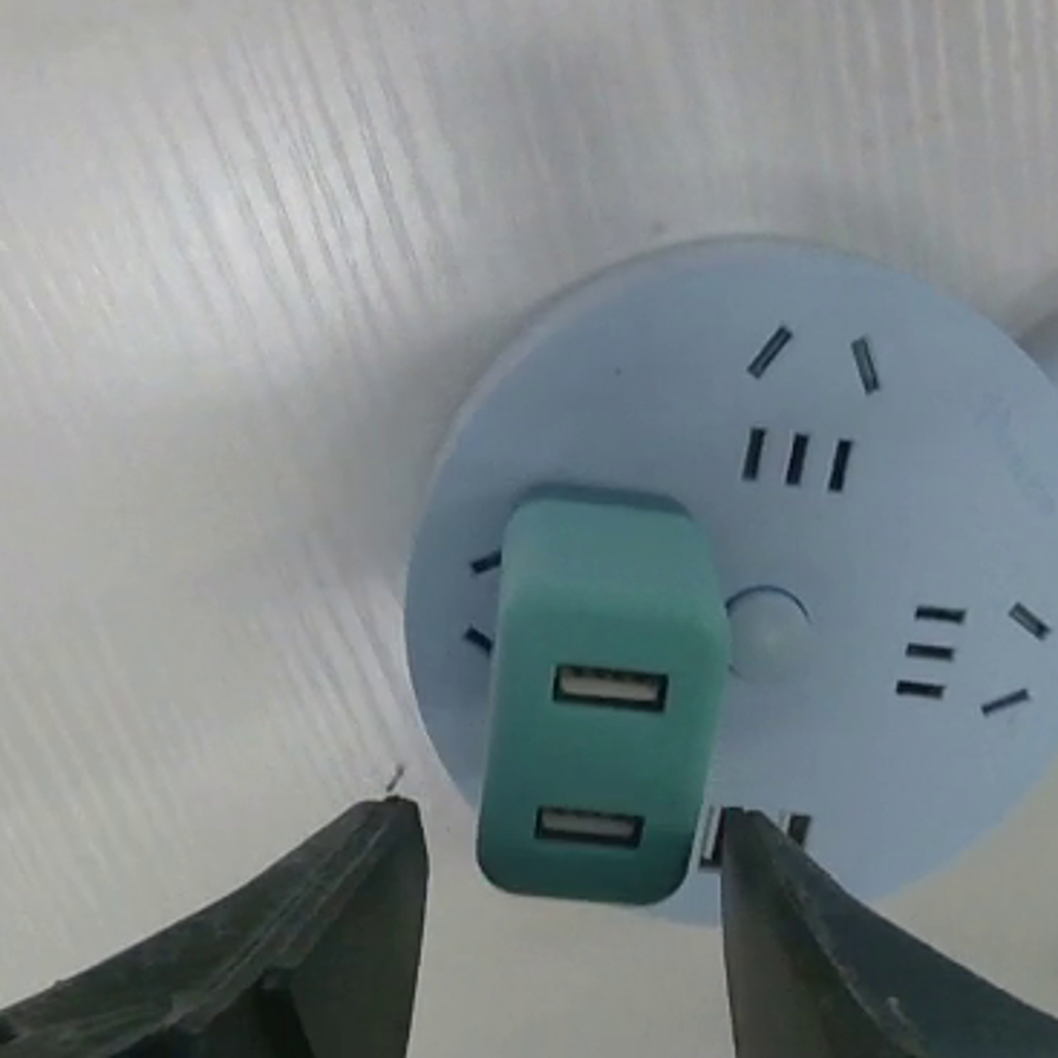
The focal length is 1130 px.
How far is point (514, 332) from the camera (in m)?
0.178
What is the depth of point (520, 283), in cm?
17.5
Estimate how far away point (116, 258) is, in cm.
17.2
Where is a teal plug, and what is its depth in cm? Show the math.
Position in the image: (609, 652)
Opposite edges: (493, 687), (720, 707)
Size in pixels = sqrt((720 - 493)^2 + (707 - 687)^2) = 228 px
Real size: about 2.6 cm
Distance = focal length * real size / size in pixels = 1130 * 2.6 / 228 = 12.9 cm
